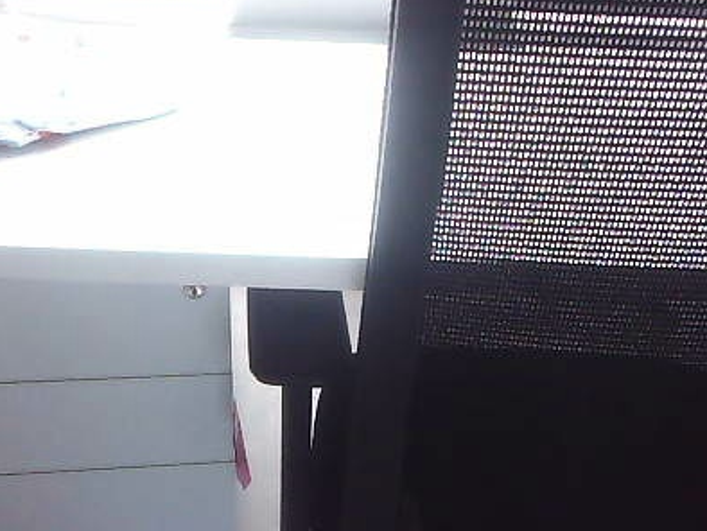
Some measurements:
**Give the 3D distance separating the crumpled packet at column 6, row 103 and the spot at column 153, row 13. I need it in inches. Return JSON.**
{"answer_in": 22.7}

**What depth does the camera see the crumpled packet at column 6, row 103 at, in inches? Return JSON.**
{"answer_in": 27.5}

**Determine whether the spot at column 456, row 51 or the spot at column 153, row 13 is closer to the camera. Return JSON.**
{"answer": "spot at column 456, row 51"}

